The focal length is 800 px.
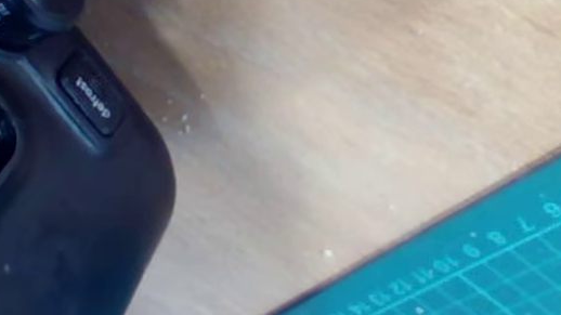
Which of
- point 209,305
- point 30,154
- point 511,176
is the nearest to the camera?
point 30,154

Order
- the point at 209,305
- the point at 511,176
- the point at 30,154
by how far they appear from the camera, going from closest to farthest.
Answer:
the point at 30,154 → the point at 511,176 → the point at 209,305

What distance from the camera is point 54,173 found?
0.26 m

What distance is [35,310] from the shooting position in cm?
25.1

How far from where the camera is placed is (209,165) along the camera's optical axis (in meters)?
0.37

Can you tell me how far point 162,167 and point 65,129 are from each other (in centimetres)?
5.4

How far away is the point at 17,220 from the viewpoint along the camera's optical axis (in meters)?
0.25

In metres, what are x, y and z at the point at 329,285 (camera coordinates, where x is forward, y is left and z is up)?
(0.404, -0.024, -0.063)

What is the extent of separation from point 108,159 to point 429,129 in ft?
0.41

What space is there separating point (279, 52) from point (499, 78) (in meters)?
0.08

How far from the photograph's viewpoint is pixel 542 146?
31.0 cm

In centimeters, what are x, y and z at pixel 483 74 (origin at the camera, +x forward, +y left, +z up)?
(29.5, -7.4, 3.0)

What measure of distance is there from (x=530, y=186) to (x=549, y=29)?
7.2 centimetres

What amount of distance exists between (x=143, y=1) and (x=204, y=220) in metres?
0.12

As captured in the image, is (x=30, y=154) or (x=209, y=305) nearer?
(x=30, y=154)

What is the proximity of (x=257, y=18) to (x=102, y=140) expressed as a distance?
2.95 inches

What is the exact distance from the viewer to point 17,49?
25.7 cm

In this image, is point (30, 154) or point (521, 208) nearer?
point (30, 154)

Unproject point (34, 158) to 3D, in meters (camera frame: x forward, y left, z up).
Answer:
(0.257, 0.079, 0.000)

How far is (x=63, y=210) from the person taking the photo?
0.26m

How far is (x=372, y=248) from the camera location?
0.38 m

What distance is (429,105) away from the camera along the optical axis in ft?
1.02

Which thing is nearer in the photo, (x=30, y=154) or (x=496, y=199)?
(x=30, y=154)
